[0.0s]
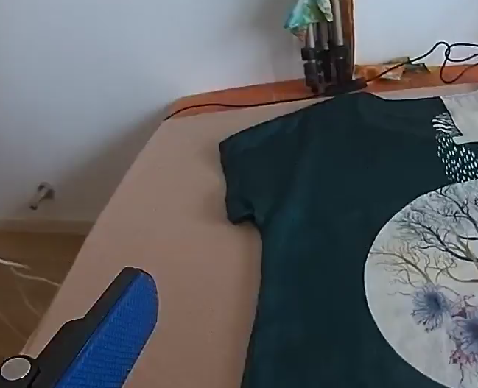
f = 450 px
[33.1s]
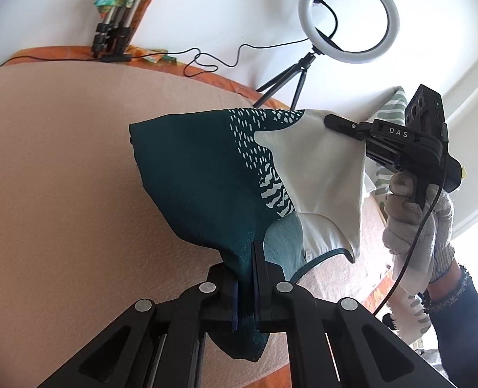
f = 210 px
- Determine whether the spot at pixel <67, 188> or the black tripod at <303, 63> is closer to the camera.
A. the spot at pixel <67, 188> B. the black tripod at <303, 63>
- A
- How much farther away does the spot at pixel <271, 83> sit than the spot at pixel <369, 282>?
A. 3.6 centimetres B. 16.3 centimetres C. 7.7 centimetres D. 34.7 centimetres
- B
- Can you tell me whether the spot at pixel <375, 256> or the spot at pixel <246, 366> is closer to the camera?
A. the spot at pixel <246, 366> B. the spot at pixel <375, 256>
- A
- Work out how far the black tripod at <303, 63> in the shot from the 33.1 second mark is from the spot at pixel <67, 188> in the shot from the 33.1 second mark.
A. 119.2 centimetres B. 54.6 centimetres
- B
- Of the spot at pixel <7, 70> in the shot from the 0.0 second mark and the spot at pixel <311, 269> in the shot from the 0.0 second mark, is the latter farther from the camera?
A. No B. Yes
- A
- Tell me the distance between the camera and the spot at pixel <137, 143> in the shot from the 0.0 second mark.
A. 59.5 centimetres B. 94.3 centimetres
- B
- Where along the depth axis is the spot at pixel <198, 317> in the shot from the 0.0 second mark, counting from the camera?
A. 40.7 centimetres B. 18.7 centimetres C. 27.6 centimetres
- A
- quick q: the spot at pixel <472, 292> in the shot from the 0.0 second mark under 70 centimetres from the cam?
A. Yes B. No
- A
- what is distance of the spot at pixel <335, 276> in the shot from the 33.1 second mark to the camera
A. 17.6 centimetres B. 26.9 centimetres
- B
